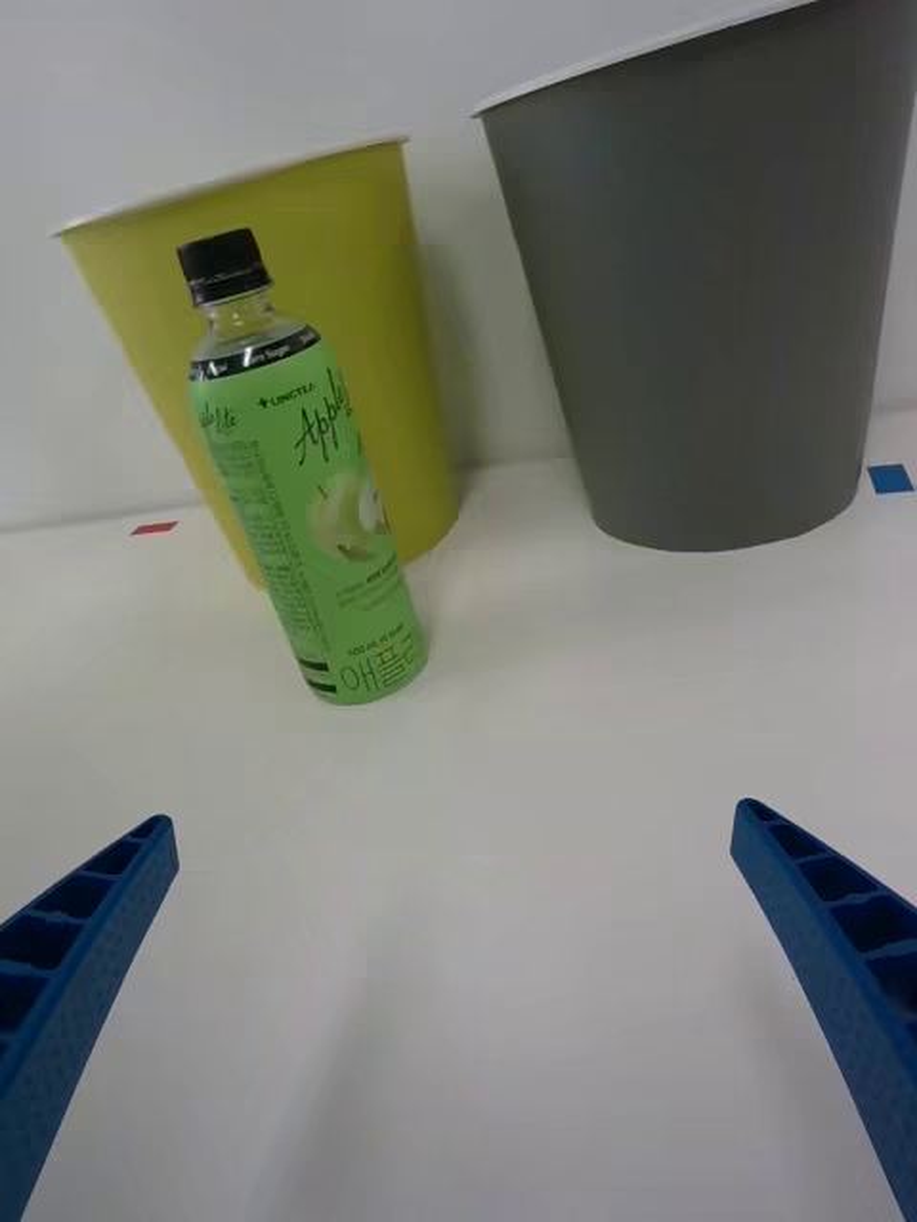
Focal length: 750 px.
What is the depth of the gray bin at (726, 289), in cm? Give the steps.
Actual span: about 23.6 cm
Opposite edges: (687, 32), (830, 518)
Span in the image = sqrt((830 - 687)^2 + (518 - 32)^2) = 507 px
Distance = focal length * actual span / span in the image = 750 * 23.6 / 507 = 34.9 cm
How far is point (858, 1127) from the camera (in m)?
0.173
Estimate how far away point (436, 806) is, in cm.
29.2
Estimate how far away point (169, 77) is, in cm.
47.6
